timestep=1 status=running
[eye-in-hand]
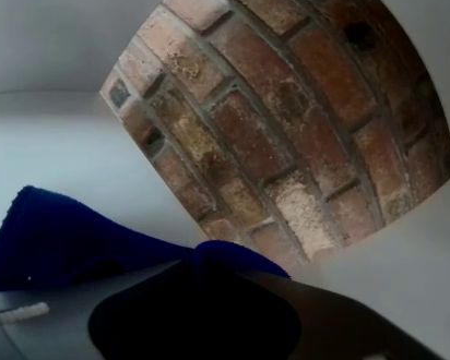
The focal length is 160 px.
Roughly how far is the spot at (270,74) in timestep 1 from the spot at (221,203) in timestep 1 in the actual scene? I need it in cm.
Around 17.6 cm.
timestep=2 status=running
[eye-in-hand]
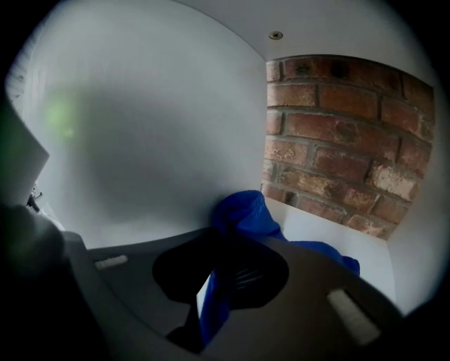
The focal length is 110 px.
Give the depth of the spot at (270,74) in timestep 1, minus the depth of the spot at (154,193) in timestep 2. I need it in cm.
10.2 cm.
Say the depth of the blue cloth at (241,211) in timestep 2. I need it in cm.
Around 10.8 cm.
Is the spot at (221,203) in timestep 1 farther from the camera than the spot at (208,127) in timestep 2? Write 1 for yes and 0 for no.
1
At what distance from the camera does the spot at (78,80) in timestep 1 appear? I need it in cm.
Around 9.7 cm.
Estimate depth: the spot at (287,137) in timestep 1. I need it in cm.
Around 18.4 cm.
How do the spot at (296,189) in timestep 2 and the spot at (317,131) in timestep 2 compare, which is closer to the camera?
The spot at (317,131) in timestep 2.
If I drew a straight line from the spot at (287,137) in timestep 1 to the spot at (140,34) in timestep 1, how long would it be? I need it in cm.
Around 25.5 cm.
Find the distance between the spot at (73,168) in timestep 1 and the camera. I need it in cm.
Around 8.0 cm.
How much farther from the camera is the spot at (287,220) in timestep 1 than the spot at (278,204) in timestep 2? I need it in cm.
5.1 cm.
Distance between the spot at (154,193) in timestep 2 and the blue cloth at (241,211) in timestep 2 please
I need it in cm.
Around 8.3 cm.
